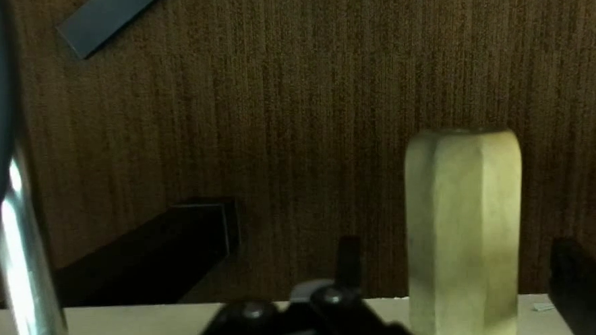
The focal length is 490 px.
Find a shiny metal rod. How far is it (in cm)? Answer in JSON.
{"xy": [40, 316], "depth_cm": 16.7}
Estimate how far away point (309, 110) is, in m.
0.967
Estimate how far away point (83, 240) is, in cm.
106.1
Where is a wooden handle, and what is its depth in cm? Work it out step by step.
Location: (465, 241)
Opposite edges: (407, 251), (518, 251)
Apparent size = 518 - 407 = 111 px
Physical size ≈ 3.2 cm
Depth = focal length * physical size / apparent size = 490 * 3.2 / 111 = 14.1 cm
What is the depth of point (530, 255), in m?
1.028
